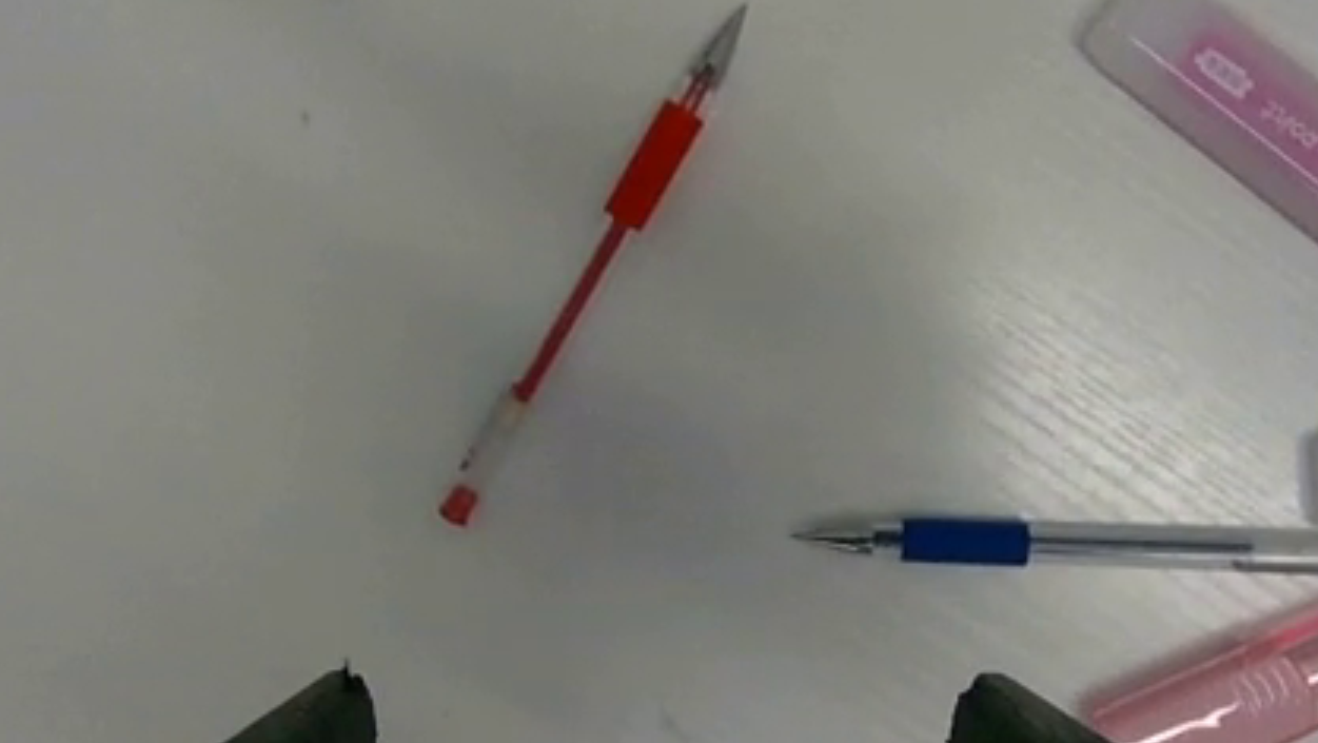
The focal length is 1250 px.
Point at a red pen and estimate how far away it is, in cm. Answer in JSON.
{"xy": [646, 178], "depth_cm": 28.7}
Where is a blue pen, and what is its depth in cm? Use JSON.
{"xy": [940, 542], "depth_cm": 29.0}
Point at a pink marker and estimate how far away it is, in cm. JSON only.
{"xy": [1306, 153], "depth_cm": 26.0}
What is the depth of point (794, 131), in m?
0.286
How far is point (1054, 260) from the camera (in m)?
0.282
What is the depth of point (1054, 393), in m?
0.287
